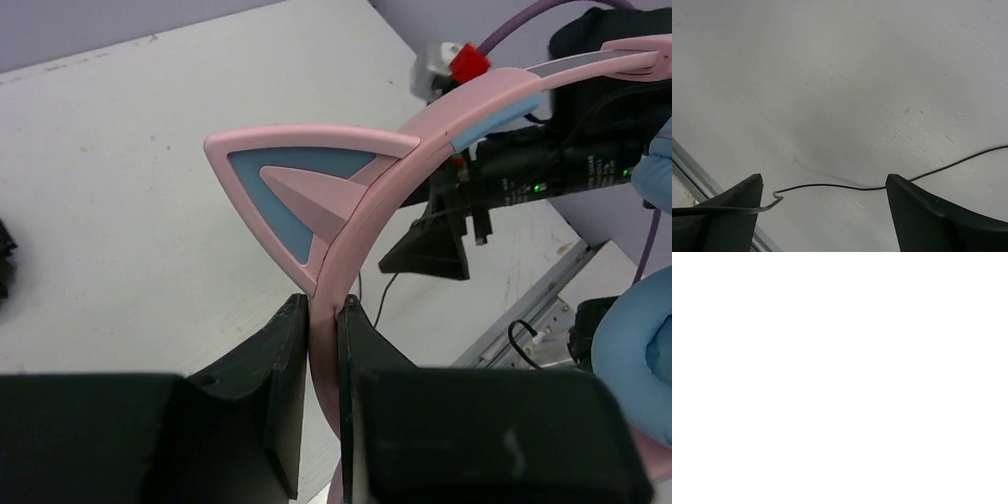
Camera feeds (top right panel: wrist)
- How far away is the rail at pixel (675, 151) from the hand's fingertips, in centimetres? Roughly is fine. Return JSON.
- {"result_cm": 36}
